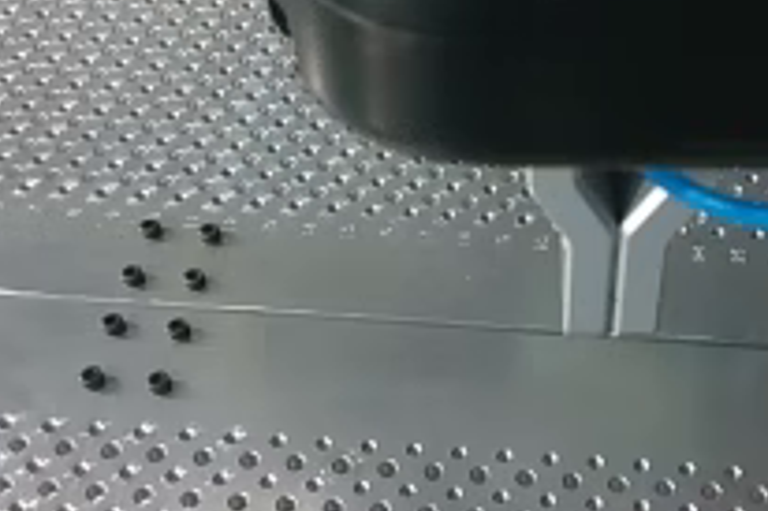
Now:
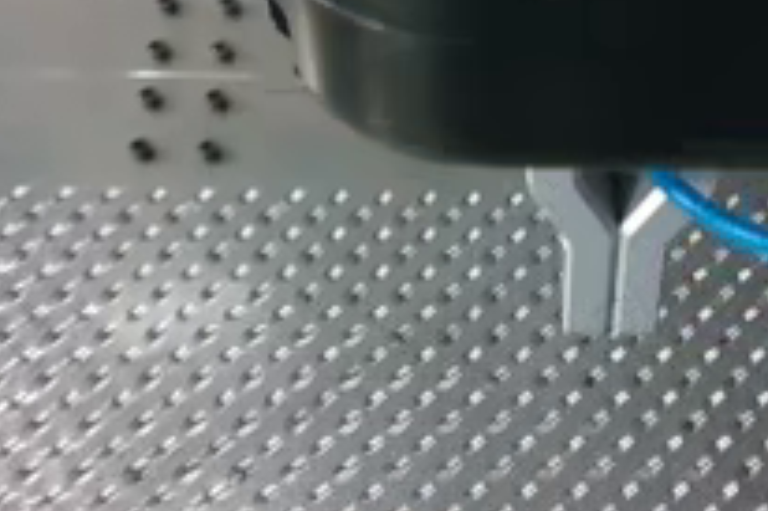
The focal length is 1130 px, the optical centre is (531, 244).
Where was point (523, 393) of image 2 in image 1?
out of view
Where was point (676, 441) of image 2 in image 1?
out of view
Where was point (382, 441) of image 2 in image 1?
out of view
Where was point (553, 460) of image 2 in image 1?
out of view
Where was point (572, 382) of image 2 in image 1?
out of view
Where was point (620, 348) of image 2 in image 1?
out of view
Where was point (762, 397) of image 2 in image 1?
out of view
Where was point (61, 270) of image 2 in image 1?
out of view
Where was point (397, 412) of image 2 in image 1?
out of view
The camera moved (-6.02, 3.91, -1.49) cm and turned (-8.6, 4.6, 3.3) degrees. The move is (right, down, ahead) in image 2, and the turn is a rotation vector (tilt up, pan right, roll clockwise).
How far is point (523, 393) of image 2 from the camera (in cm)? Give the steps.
Same point in image 1: out of view, so can't triangulate
Estimated depth: about 46.5 cm
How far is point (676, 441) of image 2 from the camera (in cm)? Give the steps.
Same point in image 1: out of view, so can't triangulate
Estimated depth: about 46.0 cm
